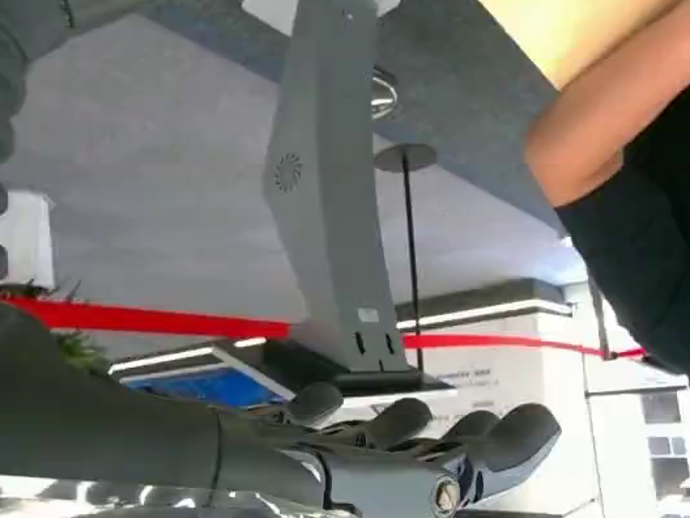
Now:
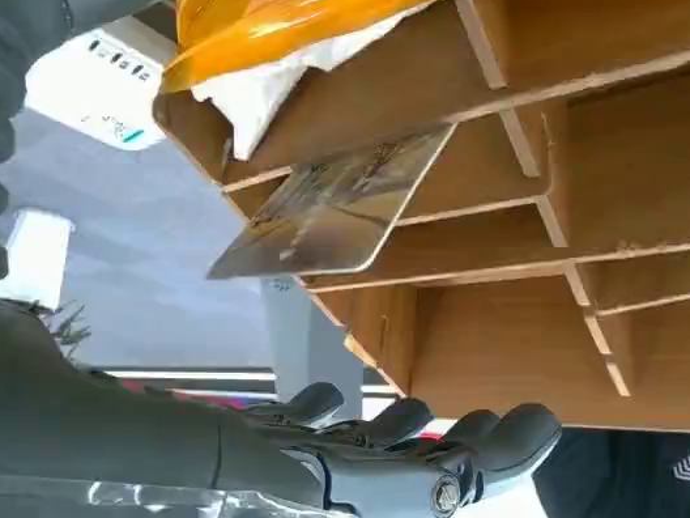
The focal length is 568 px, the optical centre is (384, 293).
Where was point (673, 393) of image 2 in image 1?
out of view
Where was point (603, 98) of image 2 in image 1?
out of view
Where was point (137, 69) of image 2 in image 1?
out of view
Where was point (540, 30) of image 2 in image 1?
out of view
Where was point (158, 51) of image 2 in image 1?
out of view
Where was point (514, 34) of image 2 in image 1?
out of view
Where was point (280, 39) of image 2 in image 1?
out of view
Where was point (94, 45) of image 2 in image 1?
out of view
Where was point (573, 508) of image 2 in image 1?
[653, 307]
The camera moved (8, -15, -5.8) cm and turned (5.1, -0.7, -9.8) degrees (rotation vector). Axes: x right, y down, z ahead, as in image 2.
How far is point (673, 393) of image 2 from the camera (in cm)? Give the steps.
Same point in image 1: out of view, so can't triangulate
Estimated depth: about 20.2 cm
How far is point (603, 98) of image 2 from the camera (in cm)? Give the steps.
Same point in image 1: out of view, so can't triangulate
Estimated depth: about 16.7 cm
